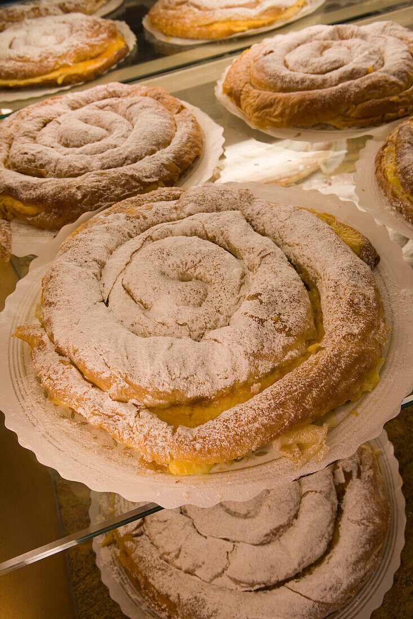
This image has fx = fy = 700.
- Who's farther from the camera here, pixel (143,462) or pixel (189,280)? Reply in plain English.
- Comparing how far pixel (143,462) and pixel (189,280) are from the camera, the farther is pixel (189,280).
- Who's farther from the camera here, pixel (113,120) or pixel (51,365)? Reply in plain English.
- Comparing how far pixel (113,120) and pixel (51,365) are from the camera, the farther is pixel (113,120).
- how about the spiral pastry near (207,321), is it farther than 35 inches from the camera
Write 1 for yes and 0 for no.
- 0
